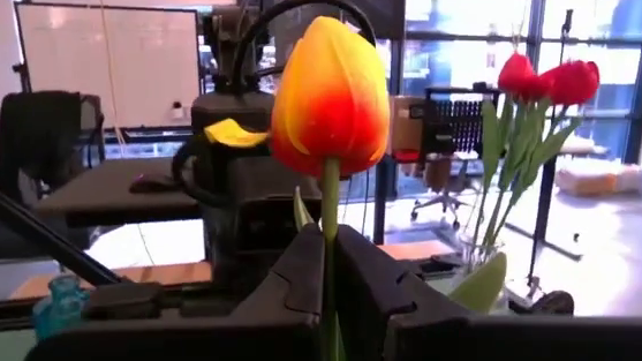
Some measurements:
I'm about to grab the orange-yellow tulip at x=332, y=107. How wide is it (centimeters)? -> I'd put it at 3.0 cm.
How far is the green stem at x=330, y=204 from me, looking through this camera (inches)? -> I'd say 3.9 in.
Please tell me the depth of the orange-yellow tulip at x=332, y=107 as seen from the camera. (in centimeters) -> I'd estimate 9.5 cm.
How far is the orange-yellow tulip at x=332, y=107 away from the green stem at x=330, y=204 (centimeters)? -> Close to 2.5 cm.
